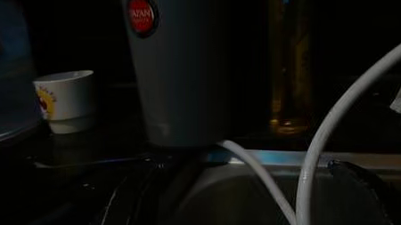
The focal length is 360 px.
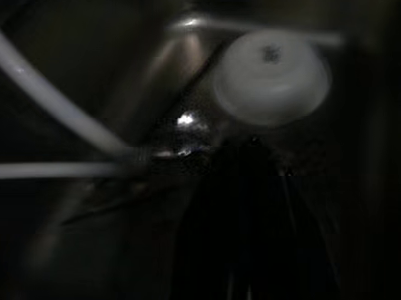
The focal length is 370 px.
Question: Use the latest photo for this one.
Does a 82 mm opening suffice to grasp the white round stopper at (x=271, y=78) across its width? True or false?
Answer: False

